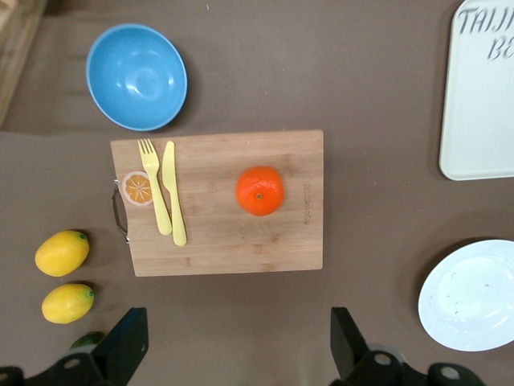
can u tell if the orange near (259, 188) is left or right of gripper Right
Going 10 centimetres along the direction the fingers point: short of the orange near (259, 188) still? Yep
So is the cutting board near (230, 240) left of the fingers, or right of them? Left
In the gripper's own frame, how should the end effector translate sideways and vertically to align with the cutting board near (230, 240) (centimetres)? 3.9 centimetres to the left, 4.5 centimetres down
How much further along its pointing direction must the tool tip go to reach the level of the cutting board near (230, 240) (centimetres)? Approx. 36.3 centimetres
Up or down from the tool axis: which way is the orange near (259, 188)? Up
